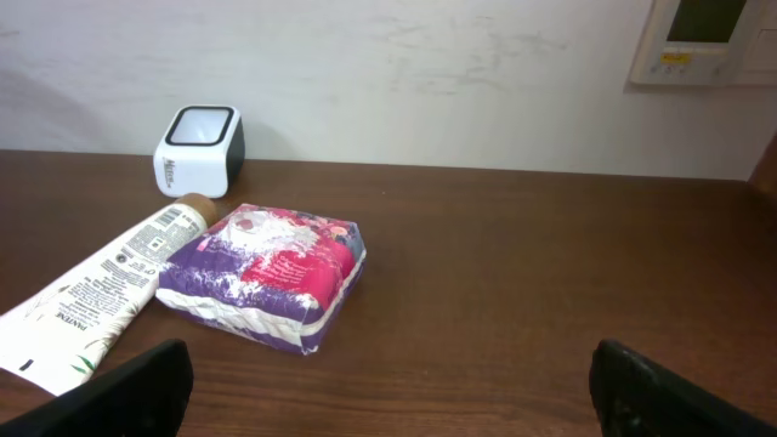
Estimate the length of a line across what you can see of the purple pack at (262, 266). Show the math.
True size ≈ 11.5 cm
Edges: (240, 334), (281, 209)
Size in pixels = √((281 − 240)² + (334 − 209)²) = 132 px
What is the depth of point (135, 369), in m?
0.077
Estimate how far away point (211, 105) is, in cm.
58.9
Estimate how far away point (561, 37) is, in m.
0.528
